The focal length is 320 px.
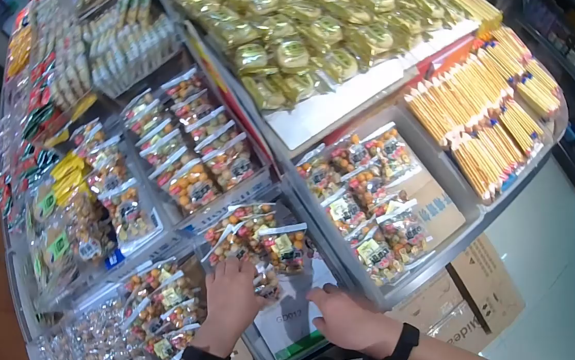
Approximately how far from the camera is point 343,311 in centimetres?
38.3

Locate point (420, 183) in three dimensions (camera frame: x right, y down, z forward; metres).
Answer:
(0.273, 0.005, 0.612)

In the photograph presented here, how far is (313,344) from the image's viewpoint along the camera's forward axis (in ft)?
1.771

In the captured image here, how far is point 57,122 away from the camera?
52.9 cm

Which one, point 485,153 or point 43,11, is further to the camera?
point 43,11

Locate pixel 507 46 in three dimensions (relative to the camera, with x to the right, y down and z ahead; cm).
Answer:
(57.0, -34.3, 61.6)

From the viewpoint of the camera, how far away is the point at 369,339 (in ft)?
1.134

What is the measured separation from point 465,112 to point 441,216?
0.717ft

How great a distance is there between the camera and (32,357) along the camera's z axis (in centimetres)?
50.9

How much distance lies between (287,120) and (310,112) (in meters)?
0.043

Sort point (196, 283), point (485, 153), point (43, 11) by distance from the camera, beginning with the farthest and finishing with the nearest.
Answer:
point (43, 11)
point (196, 283)
point (485, 153)

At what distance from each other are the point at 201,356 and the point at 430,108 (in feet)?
1.933

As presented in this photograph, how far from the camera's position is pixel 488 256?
3.059ft

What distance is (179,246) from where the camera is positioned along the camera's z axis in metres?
0.584

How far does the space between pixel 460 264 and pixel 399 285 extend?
0.567 meters

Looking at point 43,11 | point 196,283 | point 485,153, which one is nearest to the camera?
point 485,153

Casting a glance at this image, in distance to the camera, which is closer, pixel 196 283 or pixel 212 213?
pixel 212 213

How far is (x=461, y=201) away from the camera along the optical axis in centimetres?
56.7

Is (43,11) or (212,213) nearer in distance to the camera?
(212,213)

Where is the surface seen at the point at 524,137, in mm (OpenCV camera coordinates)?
(519, -97, 546)

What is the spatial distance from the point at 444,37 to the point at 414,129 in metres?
0.220

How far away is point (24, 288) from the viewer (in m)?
0.594

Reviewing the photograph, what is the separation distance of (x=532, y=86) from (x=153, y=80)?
0.863m
